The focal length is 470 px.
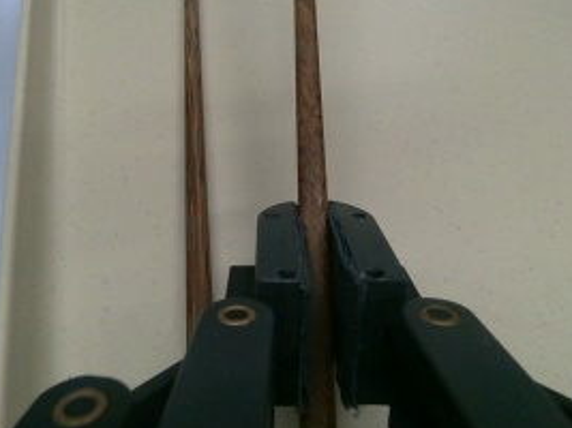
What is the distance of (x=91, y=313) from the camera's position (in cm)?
10.6

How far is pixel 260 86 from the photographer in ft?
0.482

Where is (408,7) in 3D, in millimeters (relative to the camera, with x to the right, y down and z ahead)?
(45, -76, 174)

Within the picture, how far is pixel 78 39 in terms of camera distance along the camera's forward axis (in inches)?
5.98

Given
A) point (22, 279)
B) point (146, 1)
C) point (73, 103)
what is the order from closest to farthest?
point (22, 279) → point (73, 103) → point (146, 1)

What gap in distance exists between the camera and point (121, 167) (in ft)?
0.416

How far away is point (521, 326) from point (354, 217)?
0.053m

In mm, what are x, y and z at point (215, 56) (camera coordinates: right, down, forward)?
(-24, -52, 153)

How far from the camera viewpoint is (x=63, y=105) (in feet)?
0.446

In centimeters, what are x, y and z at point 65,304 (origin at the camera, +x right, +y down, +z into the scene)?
(-5.2, 2.1, 10.6)

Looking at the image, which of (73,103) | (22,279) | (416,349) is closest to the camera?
(416,349)

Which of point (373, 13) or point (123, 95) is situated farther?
point (373, 13)

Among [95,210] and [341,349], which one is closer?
[341,349]

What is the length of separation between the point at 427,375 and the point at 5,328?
0.084m

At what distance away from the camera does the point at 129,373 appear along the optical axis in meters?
0.100

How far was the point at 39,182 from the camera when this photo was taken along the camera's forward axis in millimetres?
118

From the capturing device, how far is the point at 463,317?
0.231 ft

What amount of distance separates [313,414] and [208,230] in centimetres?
5.5

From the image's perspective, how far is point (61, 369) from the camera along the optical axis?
3.90 inches

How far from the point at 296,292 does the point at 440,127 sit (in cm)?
9.0

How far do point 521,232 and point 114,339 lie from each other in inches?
4.21

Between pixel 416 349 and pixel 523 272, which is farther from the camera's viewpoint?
pixel 523 272

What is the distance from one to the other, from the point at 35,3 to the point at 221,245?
0.106 meters
